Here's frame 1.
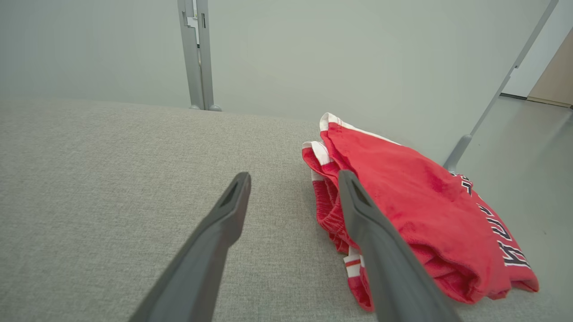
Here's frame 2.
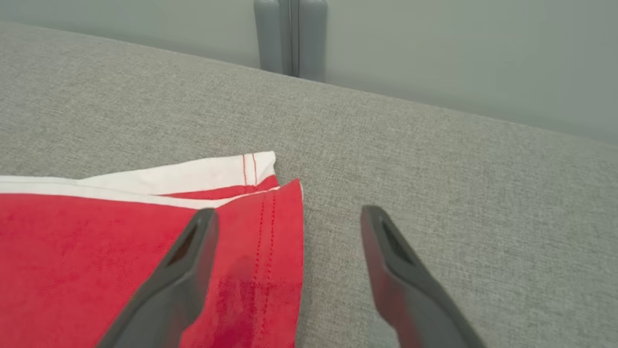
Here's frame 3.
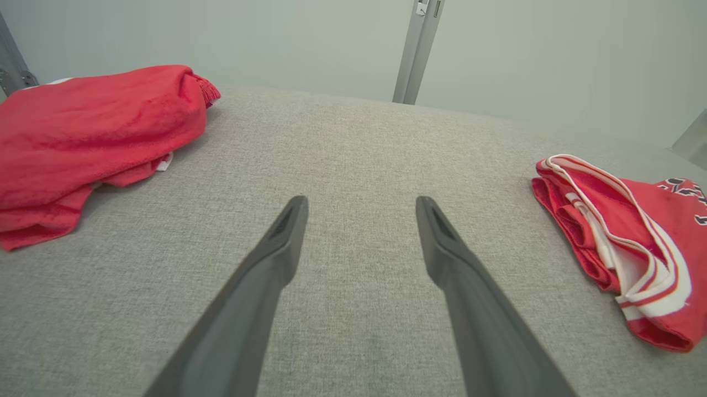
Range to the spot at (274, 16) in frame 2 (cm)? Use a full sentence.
Relative to the camera, the spot at (274, 16) in frame 2 sits at a depth of 52 cm.
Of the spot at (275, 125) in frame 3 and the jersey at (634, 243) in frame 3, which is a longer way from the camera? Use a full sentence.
Of the pair the spot at (275, 125) in frame 3 and the jersey at (634, 243) in frame 3, the one farther out is the spot at (275, 125) in frame 3.
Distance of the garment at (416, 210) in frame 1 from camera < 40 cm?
yep
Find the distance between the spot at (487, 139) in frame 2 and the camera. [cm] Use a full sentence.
The spot at (487, 139) in frame 2 is at a depth of 23 cm.
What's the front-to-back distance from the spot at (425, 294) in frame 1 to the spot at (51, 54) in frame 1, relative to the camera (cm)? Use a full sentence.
The extra depth of the spot at (51, 54) in frame 1 over the spot at (425, 294) in frame 1 is 56 cm.
